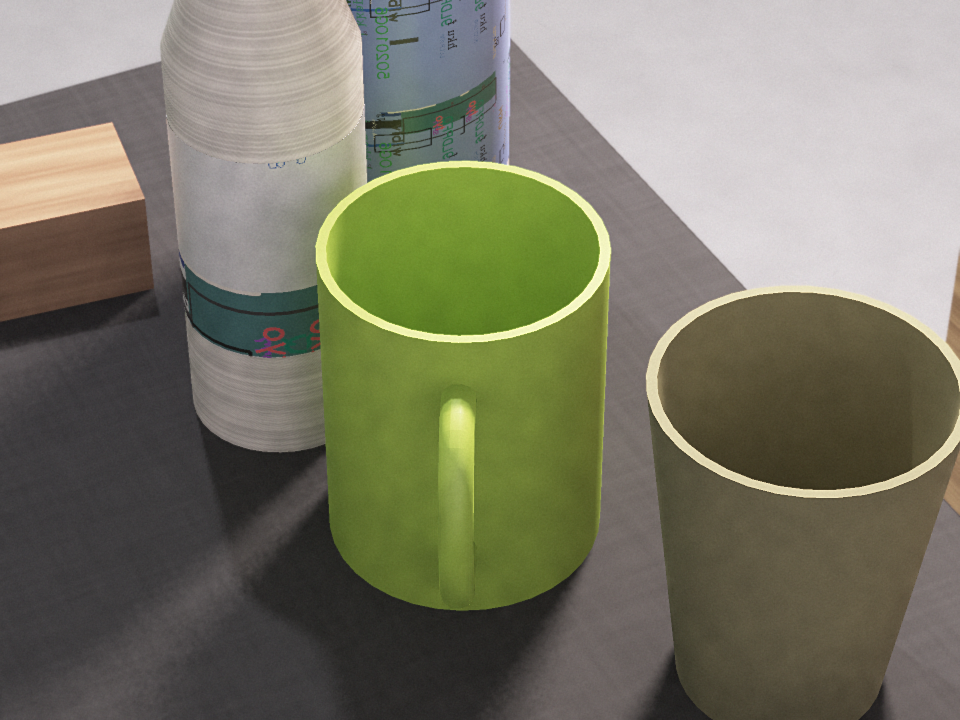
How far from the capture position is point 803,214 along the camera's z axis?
2050 mm

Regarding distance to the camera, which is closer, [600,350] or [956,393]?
[956,393]

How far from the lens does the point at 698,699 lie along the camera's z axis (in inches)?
29.98

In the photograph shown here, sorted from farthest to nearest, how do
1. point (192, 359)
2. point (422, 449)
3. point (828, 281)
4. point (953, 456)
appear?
1. point (828, 281)
2. point (192, 359)
3. point (422, 449)
4. point (953, 456)

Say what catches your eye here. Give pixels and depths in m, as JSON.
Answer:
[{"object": "mug", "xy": [463, 389], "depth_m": 0.733}]

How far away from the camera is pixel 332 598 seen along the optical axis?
0.799 meters

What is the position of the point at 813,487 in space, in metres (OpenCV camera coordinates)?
(0.098, 0.038, 0.774)

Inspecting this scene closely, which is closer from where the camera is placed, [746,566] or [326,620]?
[746,566]

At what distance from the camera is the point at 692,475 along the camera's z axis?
27.21 inches

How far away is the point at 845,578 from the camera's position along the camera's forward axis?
2.299 ft

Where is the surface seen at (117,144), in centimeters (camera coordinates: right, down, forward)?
(-12.6, -7.5, 91.2)

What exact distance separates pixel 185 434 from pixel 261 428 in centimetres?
2.9

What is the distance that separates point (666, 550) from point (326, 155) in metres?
0.157

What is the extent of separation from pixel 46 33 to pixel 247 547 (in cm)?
149.9

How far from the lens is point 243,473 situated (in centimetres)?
84.1

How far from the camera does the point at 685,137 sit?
6.983ft

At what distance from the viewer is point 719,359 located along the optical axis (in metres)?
0.744

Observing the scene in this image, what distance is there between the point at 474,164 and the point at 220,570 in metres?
0.147
